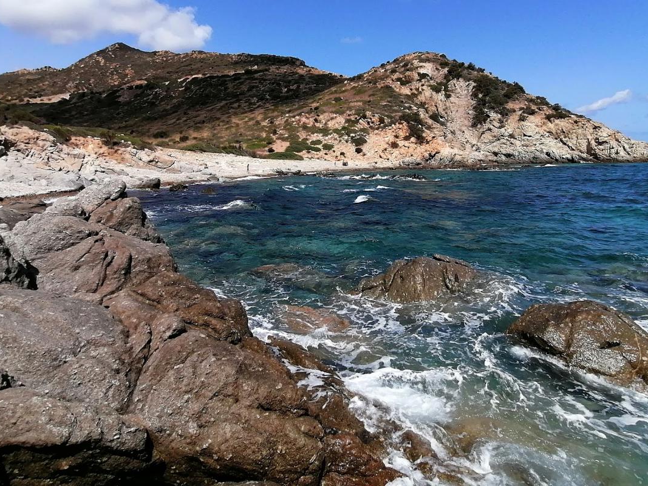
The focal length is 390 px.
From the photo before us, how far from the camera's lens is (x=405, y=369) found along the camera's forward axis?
8.53 m

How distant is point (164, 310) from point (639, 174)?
56519 millimetres

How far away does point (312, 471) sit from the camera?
17.2 ft

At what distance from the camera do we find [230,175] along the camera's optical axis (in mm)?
44383

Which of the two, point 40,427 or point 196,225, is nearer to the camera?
point 40,427

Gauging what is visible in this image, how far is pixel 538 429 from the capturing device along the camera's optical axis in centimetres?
672

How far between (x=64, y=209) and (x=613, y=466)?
42.8 feet

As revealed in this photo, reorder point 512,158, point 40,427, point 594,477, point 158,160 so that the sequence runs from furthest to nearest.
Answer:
point 512,158
point 158,160
point 594,477
point 40,427

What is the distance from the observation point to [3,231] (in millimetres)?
9959

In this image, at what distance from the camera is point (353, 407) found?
6.84m

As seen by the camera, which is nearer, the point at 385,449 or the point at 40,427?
the point at 40,427

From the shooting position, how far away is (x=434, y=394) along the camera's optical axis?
7619 millimetres

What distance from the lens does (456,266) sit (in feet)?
43.1

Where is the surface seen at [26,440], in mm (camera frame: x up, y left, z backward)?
(-1989, 3004, -4006)

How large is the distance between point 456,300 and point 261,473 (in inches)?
335

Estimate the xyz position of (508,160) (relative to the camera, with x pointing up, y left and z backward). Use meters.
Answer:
(13.79, -30.91, -64.95)

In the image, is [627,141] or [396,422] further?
[627,141]

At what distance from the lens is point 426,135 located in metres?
66.2

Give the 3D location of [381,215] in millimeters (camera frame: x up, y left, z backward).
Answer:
(1799, -3749, -25343)

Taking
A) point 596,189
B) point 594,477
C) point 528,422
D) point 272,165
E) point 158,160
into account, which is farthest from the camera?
point 272,165

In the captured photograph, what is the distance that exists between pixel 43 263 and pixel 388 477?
7.78 m

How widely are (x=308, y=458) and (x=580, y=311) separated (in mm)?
7332

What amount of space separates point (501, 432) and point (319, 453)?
3.34 m
